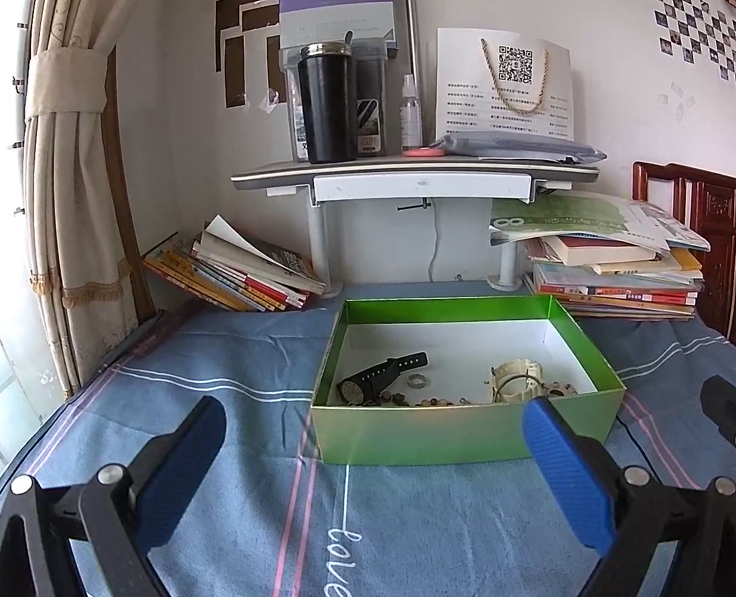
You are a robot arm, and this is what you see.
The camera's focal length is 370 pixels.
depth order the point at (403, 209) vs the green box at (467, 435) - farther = point at (403, 209)
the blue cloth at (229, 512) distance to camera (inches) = 10.1
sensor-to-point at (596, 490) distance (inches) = 2.4
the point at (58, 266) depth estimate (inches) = 14.0
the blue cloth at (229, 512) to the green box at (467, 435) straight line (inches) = 8.3
